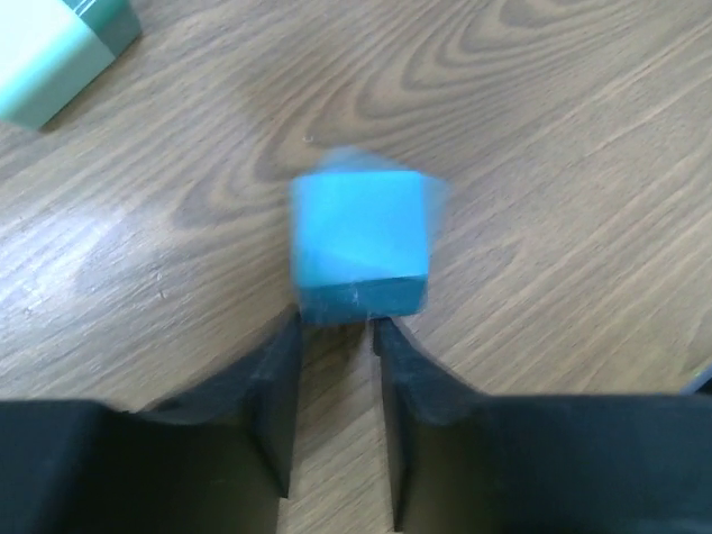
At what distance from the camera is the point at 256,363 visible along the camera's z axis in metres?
0.098

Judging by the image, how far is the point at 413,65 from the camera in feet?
0.509

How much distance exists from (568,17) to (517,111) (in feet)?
0.141

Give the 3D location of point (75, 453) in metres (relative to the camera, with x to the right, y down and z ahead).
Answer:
(-0.024, 0.016, 0.036)

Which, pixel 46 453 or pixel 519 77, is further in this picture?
pixel 519 77

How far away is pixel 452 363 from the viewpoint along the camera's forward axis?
0.567 feet

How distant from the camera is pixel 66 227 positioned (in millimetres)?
131

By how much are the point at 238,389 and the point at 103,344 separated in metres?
0.079

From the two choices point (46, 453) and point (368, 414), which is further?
point (368, 414)

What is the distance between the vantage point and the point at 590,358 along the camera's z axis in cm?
19.2

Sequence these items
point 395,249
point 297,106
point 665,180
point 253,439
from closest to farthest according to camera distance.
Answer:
1. point 253,439
2. point 395,249
3. point 297,106
4. point 665,180

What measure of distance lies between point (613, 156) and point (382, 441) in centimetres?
15.1

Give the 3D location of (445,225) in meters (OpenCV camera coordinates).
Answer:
(0.034, -0.016, 0.165)

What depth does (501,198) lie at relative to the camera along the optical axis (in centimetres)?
17.1

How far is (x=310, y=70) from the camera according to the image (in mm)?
146

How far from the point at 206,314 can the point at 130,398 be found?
0.118ft

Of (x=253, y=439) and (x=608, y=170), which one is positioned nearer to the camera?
(x=253, y=439)

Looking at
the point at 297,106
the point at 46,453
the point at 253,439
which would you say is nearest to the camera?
the point at 46,453

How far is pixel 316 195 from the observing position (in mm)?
122

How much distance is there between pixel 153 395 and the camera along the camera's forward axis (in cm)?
14.3

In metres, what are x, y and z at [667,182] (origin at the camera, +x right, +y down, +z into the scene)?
(0.138, -0.037, 0.193)

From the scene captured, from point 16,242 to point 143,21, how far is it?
75 millimetres

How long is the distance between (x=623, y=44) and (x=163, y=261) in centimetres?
19.6
